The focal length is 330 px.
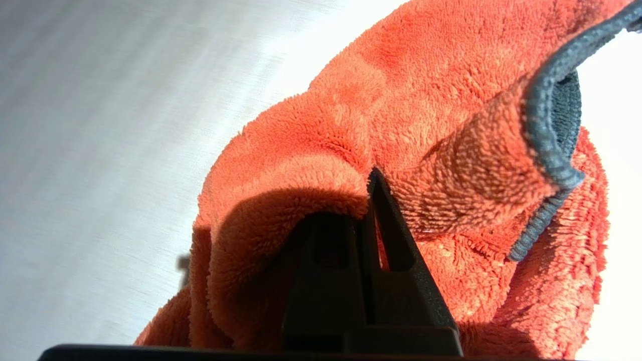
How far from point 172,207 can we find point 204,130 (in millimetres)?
53

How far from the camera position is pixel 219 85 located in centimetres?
22.0

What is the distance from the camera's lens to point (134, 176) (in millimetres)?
205

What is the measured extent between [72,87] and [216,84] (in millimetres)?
102

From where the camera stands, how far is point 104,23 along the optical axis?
0.238 meters

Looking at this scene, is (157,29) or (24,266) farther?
(157,29)

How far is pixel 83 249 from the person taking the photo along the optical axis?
0.191 m

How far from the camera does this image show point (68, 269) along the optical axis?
0.188 meters

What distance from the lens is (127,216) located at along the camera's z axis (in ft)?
0.648

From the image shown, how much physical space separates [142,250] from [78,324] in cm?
5.0

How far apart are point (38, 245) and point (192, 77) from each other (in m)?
0.140

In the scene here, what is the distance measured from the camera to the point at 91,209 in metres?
0.198

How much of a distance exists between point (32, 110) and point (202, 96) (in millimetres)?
117

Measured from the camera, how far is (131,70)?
0.226 meters

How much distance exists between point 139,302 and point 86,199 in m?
0.075

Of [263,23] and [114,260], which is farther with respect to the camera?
[263,23]

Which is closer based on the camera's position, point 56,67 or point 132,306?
point 132,306

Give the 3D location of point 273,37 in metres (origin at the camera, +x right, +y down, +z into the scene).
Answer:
(-0.034, -0.103, 0.226)

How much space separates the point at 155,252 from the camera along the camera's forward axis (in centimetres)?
19.0

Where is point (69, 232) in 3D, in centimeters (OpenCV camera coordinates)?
(-15.2, 2.9, 19.4)

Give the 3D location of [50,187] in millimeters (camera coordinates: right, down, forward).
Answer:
(-170, 2, 202)
